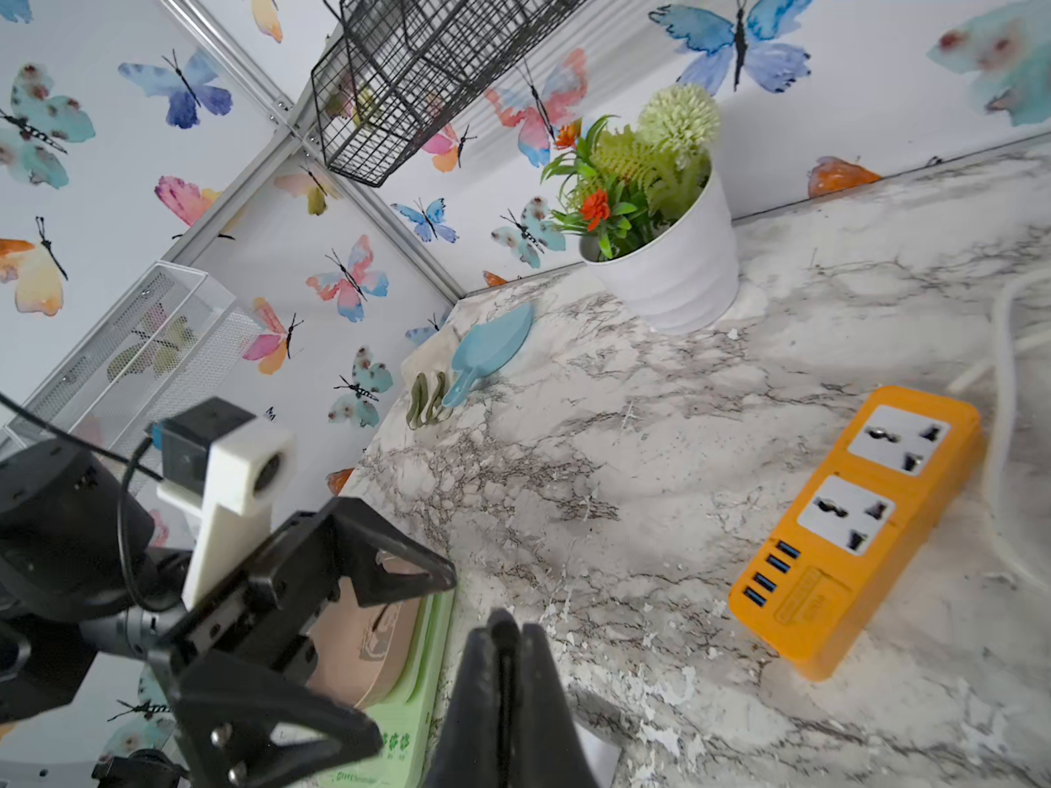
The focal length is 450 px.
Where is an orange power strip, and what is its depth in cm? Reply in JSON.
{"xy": [814, 584], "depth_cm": 23.4}
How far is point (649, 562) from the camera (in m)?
0.333
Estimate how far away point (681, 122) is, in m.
0.341
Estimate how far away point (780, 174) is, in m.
0.454
